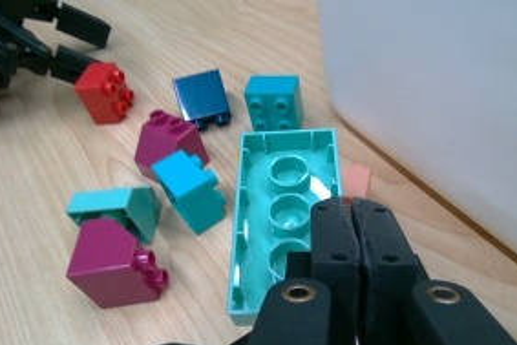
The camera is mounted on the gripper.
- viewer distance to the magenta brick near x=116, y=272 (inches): 7
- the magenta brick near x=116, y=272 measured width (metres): 0.04
